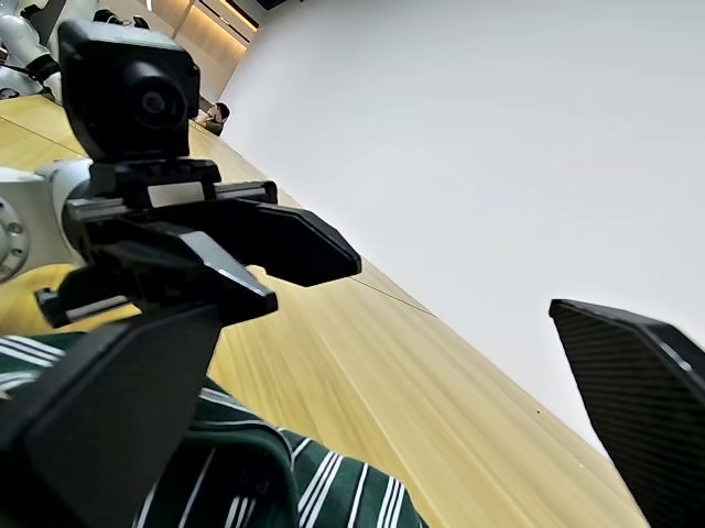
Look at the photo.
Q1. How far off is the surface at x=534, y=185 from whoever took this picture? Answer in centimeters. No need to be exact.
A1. 78 centimeters

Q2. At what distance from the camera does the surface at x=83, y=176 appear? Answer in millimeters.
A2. 191 millimeters

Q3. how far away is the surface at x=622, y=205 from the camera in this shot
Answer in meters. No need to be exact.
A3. 0.65 meters

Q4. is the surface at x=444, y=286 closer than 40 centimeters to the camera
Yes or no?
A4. no

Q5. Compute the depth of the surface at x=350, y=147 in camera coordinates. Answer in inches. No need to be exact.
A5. 49 inches

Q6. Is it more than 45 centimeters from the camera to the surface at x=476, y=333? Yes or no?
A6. yes

